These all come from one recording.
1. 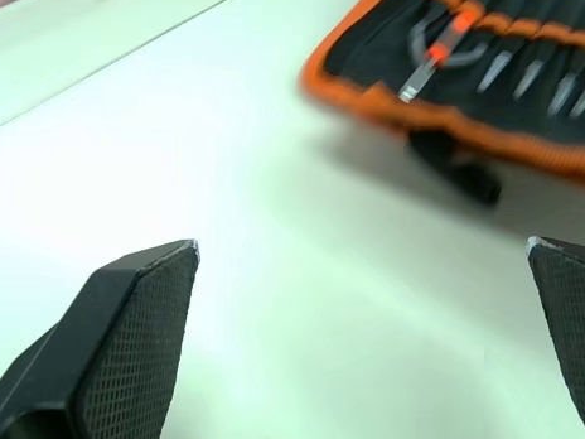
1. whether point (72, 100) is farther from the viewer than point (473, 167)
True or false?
True
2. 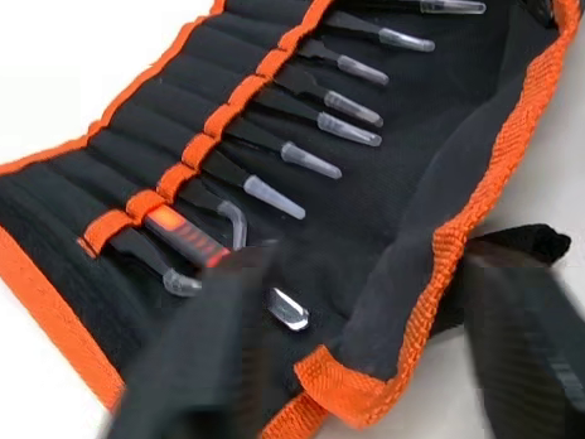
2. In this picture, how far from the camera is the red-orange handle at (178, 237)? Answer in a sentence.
The red-orange handle at (178, 237) is at a depth of 14.4 cm.
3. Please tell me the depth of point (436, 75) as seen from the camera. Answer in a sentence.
The estimated depth of point (436, 75) from the camera is 15.6 cm.
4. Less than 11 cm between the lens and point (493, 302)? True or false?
True
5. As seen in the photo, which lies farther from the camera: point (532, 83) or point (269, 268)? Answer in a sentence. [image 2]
When point (532, 83) and point (269, 268) are compared by camera distance, the farther is point (532, 83).
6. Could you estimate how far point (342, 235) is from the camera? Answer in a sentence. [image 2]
From where the picture was taken, point (342, 235) is about 13.5 cm away.
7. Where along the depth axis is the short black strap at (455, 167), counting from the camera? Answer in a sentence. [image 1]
The z-distance from the camera to the short black strap at (455, 167) is 17.3 cm.
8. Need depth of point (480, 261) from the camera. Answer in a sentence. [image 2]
Point (480, 261) is at a depth of 8.0 cm.
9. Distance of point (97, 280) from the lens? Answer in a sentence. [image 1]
Point (97, 280) is at a depth of 7.4 cm.
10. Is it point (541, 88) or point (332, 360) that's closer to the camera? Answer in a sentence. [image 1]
Between point (332, 360) and point (541, 88), the nearer to the camera turns out to be point (332, 360).
